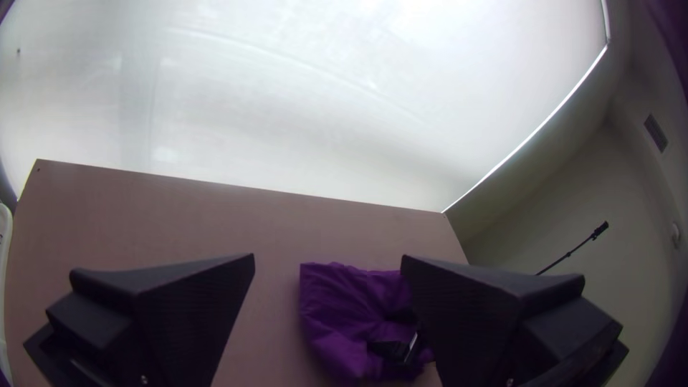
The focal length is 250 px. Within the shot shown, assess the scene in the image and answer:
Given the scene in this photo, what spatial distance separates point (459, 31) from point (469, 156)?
0.514 meters

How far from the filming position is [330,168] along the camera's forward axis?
2.223 feet

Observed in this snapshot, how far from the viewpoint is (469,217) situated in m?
1.511

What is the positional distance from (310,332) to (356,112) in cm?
46.4

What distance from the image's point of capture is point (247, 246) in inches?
15.81

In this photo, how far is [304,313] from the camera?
362mm

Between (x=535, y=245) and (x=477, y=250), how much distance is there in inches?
21.57

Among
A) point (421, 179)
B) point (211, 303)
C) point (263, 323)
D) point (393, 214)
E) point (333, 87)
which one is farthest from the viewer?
point (421, 179)

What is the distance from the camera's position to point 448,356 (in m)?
0.065

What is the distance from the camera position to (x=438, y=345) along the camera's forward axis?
0.236 ft

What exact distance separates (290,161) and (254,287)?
1.138 ft

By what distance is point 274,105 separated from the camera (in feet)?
1.571

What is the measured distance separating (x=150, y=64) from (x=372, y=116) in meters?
0.505

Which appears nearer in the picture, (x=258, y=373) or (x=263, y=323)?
(x=258, y=373)

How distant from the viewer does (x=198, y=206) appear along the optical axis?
15.51 inches

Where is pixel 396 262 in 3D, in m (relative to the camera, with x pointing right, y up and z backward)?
(0.170, -0.157, -0.571)

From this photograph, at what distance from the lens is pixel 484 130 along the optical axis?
27.72 inches

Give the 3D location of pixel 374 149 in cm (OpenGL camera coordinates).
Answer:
(13.1, 13.4, -66.2)

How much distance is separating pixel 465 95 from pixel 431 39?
228 millimetres

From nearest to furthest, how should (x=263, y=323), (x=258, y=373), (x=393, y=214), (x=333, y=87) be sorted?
1. (x=258, y=373)
2. (x=263, y=323)
3. (x=333, y=87)
4. (x=393, y=214)

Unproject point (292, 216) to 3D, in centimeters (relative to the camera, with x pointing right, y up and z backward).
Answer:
(-6.9, -3.7, -49.3)

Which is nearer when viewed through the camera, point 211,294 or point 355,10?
point 211,294

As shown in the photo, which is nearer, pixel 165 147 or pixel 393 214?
pixel 165 147
